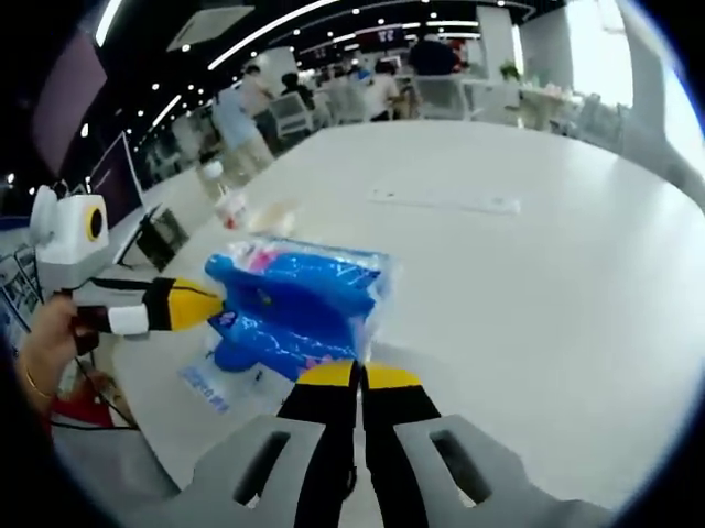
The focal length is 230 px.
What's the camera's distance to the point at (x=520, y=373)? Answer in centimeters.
About 16.6 centimeters
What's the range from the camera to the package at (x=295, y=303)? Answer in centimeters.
About 13.7 centimeters
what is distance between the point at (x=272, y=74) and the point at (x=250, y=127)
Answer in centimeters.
About 131.8 centimeters
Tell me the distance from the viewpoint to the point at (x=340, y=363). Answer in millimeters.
About 104 millimeters
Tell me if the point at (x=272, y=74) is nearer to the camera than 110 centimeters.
No
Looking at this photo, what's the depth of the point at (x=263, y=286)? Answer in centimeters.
About 14.3 centimeters
